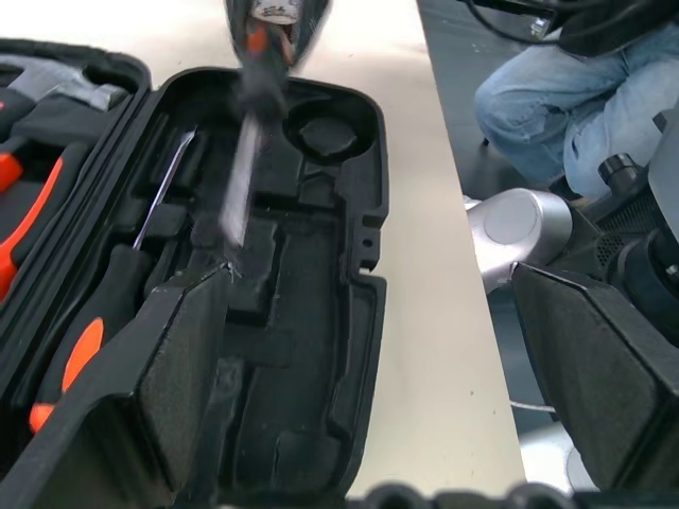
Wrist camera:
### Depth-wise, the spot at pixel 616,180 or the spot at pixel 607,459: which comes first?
spot at pixel 607,459

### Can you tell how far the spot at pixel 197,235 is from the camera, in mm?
202

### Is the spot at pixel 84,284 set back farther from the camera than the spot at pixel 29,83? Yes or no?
no

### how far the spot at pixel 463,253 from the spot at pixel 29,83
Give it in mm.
281

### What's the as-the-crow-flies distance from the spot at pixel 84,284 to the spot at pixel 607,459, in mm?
195

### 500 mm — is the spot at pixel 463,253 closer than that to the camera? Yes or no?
yes

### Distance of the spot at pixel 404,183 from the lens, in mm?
268

